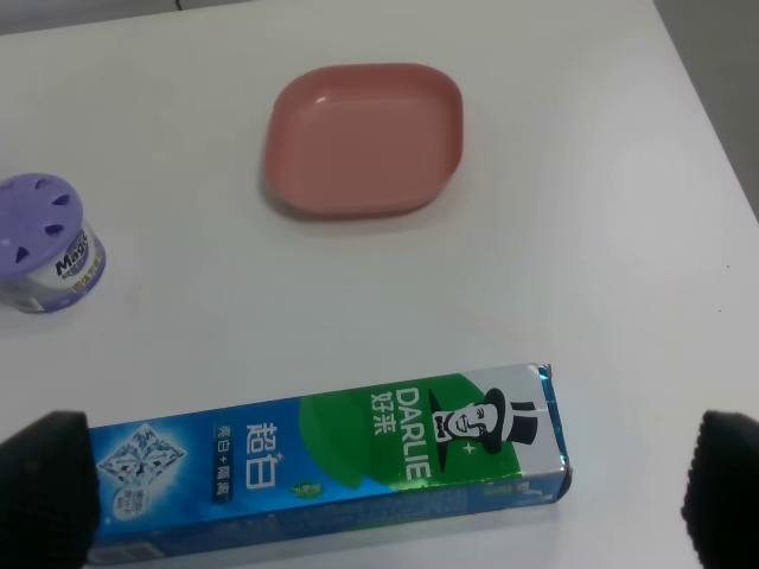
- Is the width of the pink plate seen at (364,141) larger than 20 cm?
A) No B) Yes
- A
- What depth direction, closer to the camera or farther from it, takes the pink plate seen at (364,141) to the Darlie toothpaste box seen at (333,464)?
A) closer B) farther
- A
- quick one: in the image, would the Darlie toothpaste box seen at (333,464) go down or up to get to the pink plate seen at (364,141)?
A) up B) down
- A
